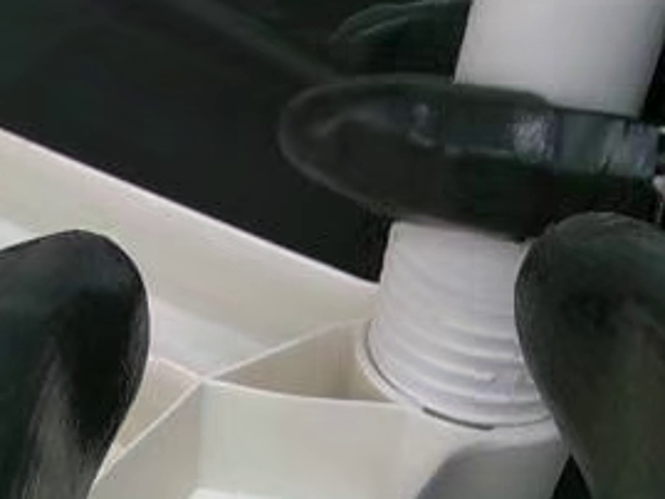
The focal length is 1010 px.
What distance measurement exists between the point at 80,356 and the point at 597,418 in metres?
0.043

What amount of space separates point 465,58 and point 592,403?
121 millimetres

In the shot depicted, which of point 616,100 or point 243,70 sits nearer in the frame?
point 616,100

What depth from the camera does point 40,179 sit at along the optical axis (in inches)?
11.09

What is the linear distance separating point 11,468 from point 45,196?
0.230 meters

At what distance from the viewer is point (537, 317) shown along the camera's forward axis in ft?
0.329

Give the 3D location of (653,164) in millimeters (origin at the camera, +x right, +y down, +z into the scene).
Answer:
(56, -15, 183)

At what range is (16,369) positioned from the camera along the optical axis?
0.225ft

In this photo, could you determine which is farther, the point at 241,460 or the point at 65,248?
the point at 241,460

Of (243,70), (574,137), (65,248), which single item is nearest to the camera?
(65,248)

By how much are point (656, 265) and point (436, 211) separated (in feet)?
0.350

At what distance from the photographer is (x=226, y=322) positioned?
26.6 centimetres

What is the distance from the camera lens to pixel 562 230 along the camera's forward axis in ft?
0.329

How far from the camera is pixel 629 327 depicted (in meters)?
0.082

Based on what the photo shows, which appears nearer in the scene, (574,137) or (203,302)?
(574,137)

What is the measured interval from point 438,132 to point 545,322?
0.090 meters

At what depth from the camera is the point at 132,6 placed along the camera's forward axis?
0.468m

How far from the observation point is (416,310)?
0.217 meters

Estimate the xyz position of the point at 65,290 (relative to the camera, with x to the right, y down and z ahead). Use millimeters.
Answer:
(-22, 3, 81)

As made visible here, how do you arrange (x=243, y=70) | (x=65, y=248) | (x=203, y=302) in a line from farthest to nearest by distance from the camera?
(x=243, y=70) → (x=203, y=302) → (x=65, y=248)

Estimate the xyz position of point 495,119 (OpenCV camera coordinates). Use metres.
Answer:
(0.029, -0.023, 0.183)

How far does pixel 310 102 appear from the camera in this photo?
0.194 metres

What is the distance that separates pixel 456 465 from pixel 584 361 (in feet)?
0.439
